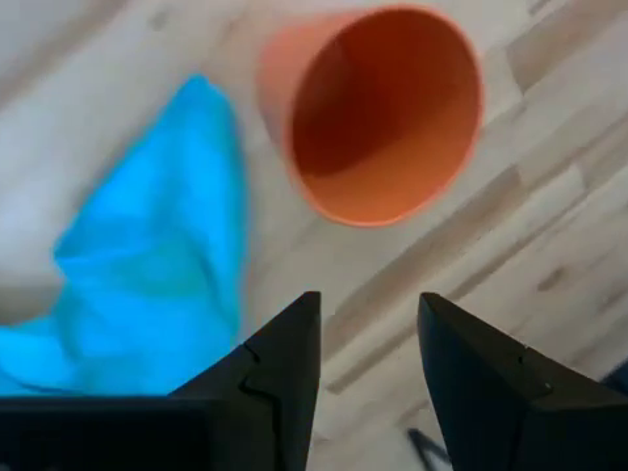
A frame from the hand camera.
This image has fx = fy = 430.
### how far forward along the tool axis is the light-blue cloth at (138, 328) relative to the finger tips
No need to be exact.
0.09 m.

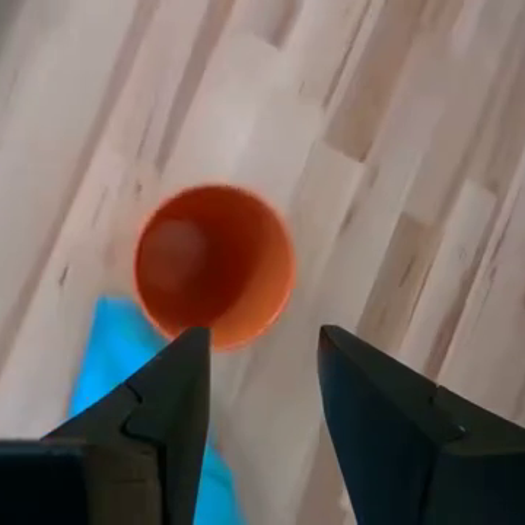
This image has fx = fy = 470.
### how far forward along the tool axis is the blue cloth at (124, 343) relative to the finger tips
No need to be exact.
0.17 m.

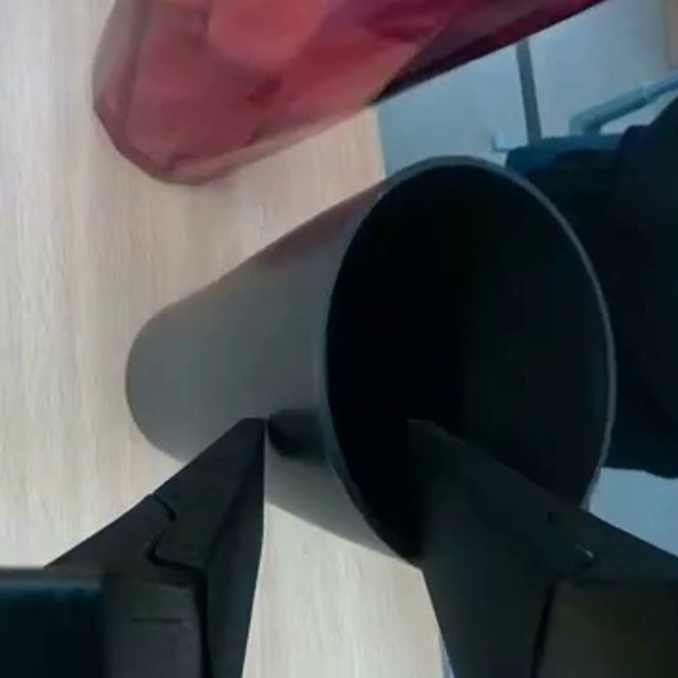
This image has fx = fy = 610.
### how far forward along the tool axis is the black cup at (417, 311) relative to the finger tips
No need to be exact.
0.04 m.

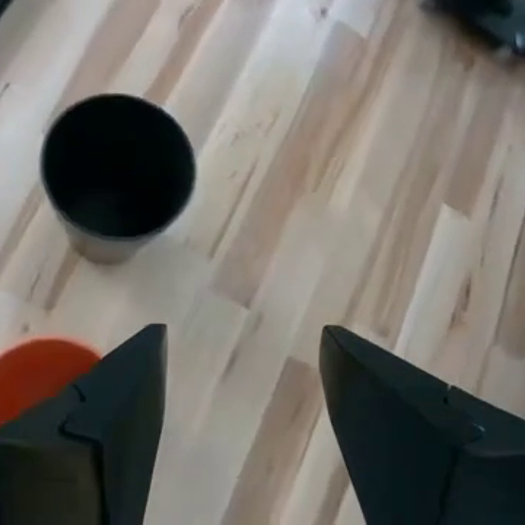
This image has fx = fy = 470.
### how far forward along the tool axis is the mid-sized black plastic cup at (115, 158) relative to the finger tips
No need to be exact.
0.21 m.

